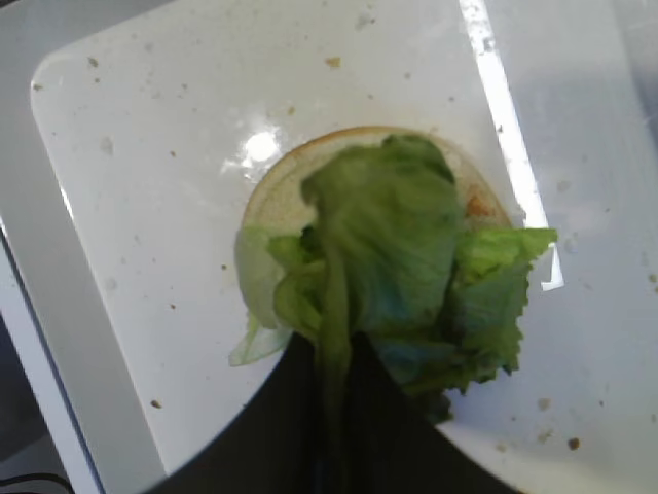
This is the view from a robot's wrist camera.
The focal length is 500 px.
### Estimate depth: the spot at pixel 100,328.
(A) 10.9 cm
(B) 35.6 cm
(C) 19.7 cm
C

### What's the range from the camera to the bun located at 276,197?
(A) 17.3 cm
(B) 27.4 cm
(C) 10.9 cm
A

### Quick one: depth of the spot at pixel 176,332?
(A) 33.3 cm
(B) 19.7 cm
B

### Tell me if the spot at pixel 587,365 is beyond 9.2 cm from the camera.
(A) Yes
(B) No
A

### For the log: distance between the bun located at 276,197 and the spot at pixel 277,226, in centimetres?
1.0 cm.

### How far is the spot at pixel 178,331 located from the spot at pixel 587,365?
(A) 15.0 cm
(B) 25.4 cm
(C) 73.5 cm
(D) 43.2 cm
A

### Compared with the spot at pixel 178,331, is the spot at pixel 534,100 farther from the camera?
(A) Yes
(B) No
B

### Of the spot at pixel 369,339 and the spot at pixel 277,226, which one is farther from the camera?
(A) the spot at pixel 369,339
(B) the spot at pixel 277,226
B

